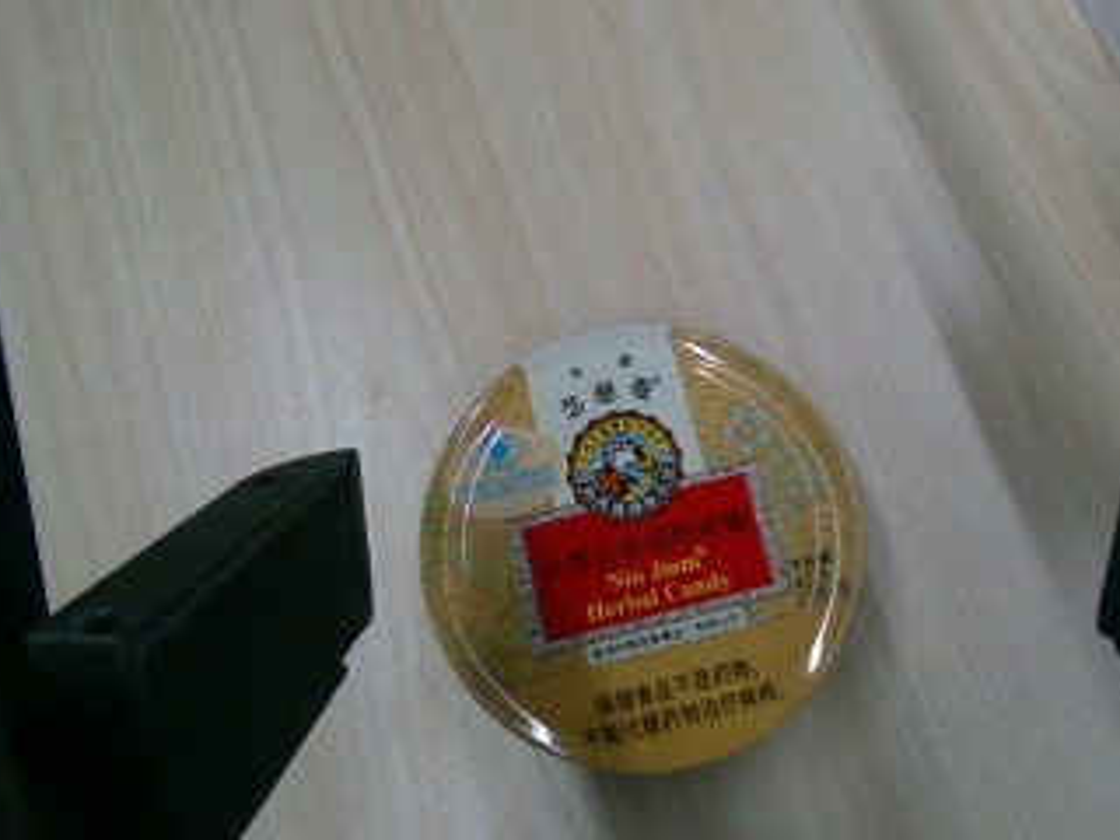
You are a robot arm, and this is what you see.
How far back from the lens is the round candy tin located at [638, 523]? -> 12.2 cm
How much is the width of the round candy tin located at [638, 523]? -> 6.9 cm
